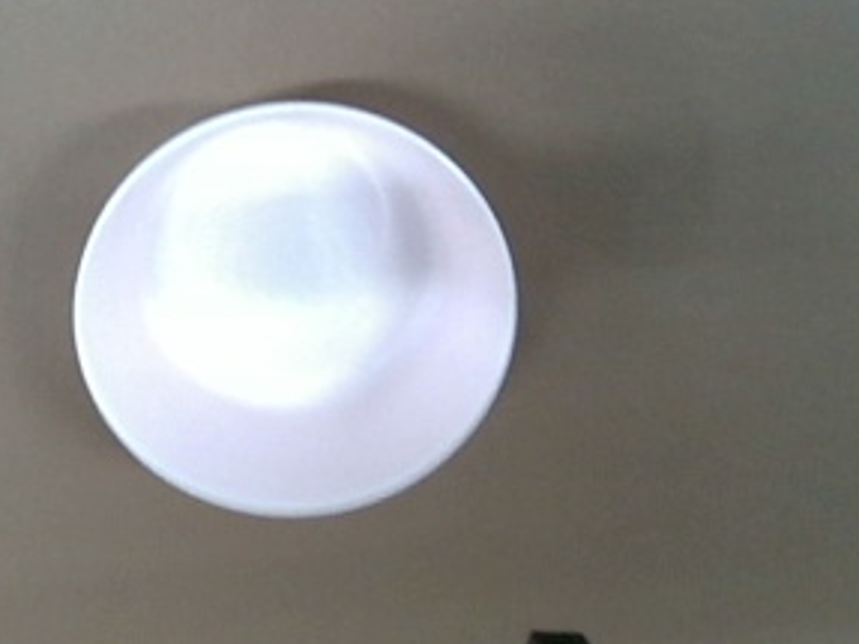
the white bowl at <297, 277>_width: 12 centimeters
